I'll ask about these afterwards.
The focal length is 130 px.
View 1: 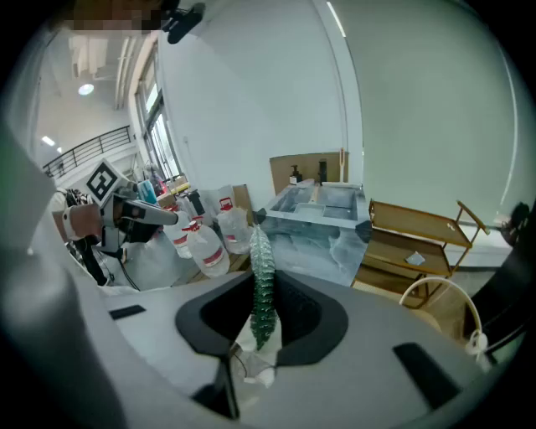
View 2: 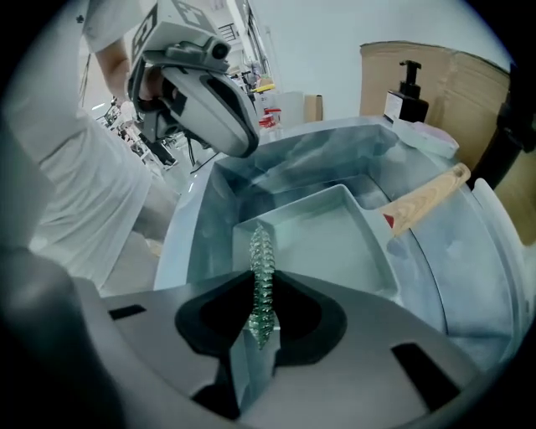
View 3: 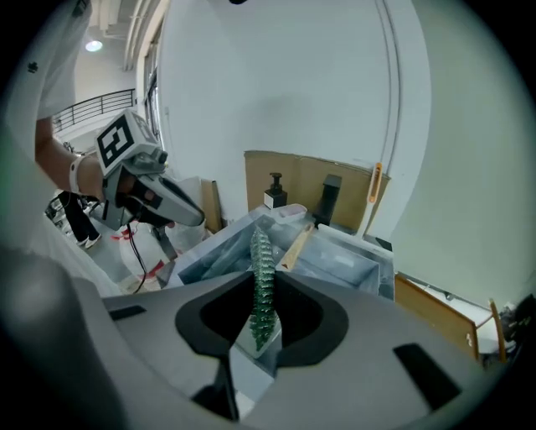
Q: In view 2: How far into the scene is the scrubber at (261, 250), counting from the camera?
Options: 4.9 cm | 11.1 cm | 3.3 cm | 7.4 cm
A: 11.1 cm
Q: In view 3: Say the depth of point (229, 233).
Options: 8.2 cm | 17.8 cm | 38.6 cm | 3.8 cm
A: 38.6 cm
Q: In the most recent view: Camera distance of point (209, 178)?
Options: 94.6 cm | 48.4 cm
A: 94.6 cm
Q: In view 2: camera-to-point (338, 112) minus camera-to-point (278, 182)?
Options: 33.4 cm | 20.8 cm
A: 20.8 cm
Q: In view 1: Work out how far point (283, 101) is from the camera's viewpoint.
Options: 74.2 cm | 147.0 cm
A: 74.2 cm
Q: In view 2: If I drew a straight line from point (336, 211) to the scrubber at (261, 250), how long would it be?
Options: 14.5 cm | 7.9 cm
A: 14.5 cm
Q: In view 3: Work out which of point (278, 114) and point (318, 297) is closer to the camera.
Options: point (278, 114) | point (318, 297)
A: point (318, 297)
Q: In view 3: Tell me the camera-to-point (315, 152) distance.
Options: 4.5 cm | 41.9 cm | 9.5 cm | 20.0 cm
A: 41.9 cm
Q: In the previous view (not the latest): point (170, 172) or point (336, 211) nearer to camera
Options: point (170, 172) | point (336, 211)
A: point (336, 211)
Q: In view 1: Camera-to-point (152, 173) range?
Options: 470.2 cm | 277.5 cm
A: 277.5 cm
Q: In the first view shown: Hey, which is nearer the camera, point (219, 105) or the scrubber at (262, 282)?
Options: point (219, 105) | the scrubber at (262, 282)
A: the scrubber at (262, 282)
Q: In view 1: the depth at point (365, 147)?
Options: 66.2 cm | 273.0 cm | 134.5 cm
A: 66.2 cm
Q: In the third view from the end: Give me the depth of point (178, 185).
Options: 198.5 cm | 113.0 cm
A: 198.5 cm
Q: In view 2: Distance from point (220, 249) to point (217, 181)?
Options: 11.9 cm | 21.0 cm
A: 11.9 cm
